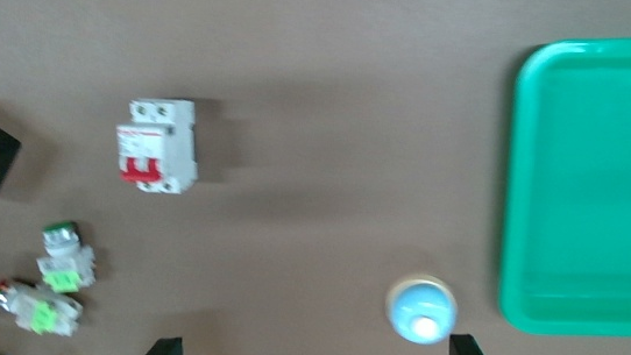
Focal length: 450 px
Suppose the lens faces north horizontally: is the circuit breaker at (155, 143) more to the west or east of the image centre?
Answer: west
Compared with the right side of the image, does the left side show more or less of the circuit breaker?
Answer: more
